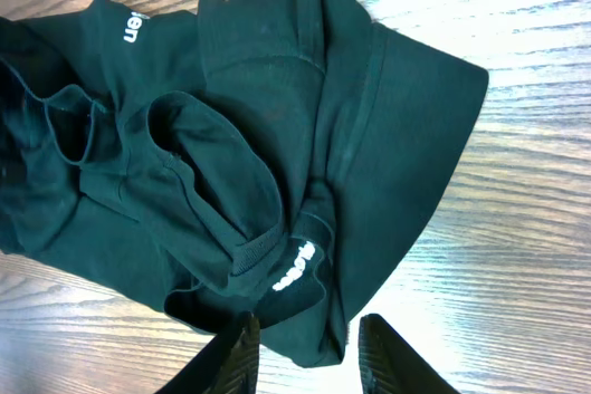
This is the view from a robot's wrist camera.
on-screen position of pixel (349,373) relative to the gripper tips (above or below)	below
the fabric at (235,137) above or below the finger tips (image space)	above
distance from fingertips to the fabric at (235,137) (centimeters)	14.3
